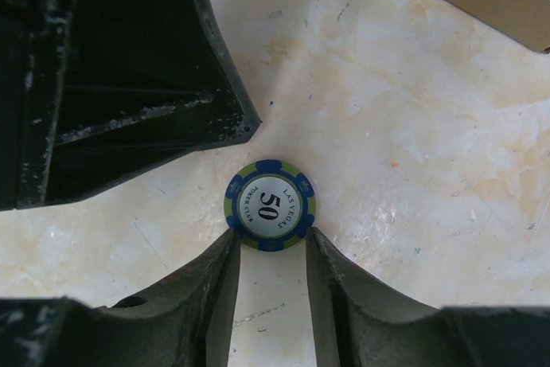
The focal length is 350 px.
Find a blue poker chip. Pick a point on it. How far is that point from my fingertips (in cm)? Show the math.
Where the fingertips would meet: pixel (272, 233), depth ≈ 14.9 cm
Blue poker chip: pixel (268, 201), depth ≈ 14.6 cm
Ahead = object depth - fingertip depth = 14.6 - 14.9 = -0.3 cm
Right of the fingertips ≈ -0.2 cm
Down from the fingertips ≈ -1.4 cm
Straight-line distance = √(ahead² + right² + down²) = √((-0.3)² + (-0.2)² + (-1.4)²) = 1.4 cm
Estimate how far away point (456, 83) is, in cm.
14.5
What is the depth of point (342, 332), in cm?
6.6
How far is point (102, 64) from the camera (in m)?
0.075
